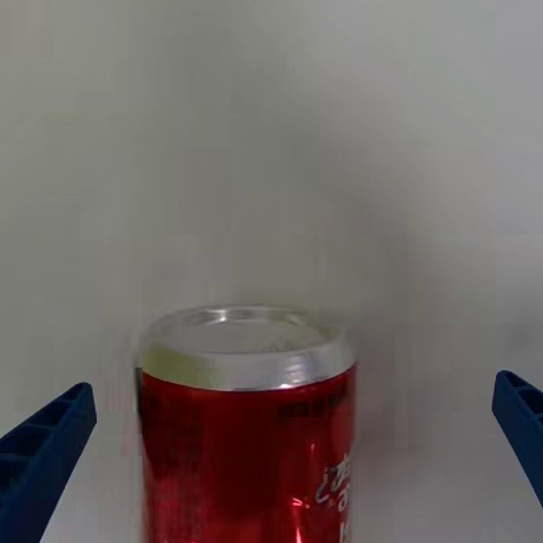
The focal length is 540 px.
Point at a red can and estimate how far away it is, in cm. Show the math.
Pixel: (249, 499)
Edges: (144, 491), (348, 491)
Apparent size = 348 - 144 = 204 px
Physical size ~ 4.5 cm
Distance = focal length * physical size / apparent size = 540 * 4.5 / 204 = 11.9 cm
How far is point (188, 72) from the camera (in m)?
0.152
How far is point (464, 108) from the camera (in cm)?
14.6
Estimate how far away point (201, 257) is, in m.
0.156
